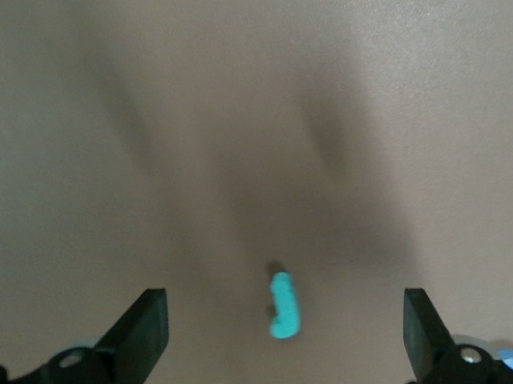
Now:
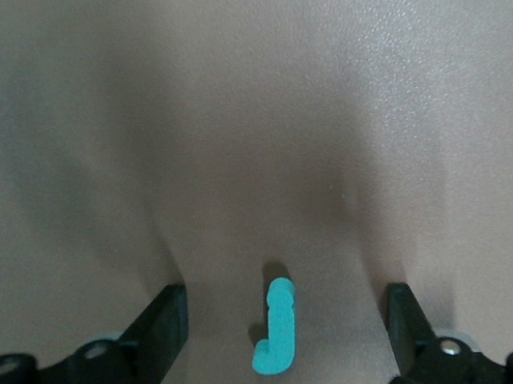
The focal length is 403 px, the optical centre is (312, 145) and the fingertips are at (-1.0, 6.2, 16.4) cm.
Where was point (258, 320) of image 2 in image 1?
[268, 303]
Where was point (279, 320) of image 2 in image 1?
[285, 302]
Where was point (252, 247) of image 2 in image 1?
[251, 247]
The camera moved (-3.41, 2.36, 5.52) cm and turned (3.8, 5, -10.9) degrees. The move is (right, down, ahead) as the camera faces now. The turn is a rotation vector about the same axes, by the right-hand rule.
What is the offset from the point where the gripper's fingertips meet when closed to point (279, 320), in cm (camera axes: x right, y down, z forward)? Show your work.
In image 1: (285, 302)
Lens distortion: small
Corrected for the turn = (285, 302) rotated by (-3.8, -5, 10.9) degrees = (215, 324)
Parallax in x = 215 - 279 = -64 px
Pixels from centre = 215 - 312 = -97 px
Depth = (focal length * move right - pixels from centre * move ahead) / parallax = (403 * (-3.41) - (-97) * 5.52) / (-64) = (-1374.23 - (-535.44)) / (-64) = -838.79 / (-64) = 13.1 cm
Right of the camera = (x - centre x) * depth / focal length = (279 - 312) * 13.1 / 403 = -1.1 cm
Down from the camera = (y - centre y) * depth / focal length = (320 - 145) * 13.1 / 403 = 5.7 cm
Offset = (right, down, depth) - fingertips = (-1.1, 5.7, 13.1) - (-1.0, 6.2, 16.4) = (-0.1, -0.5, -3.3) cm
Between the fingers? maybe
